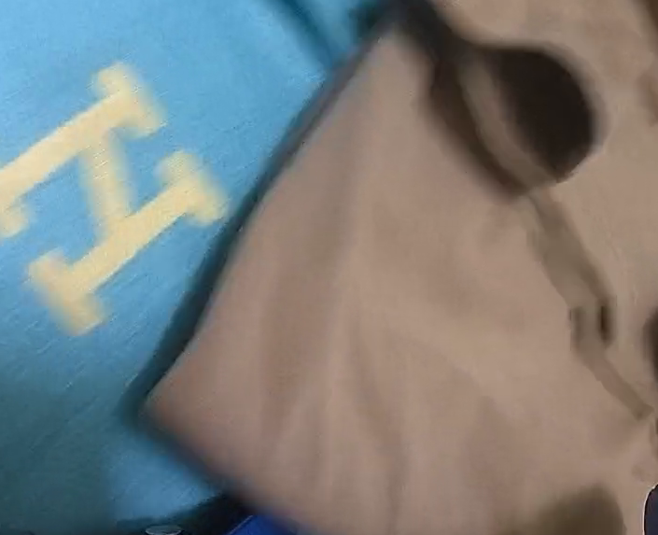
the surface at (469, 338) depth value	17 cm.
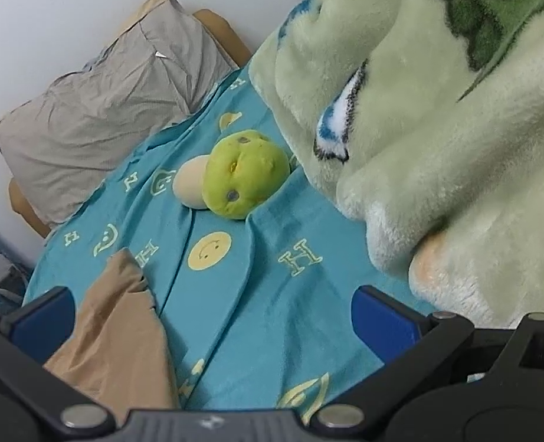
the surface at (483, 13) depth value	20 cm.
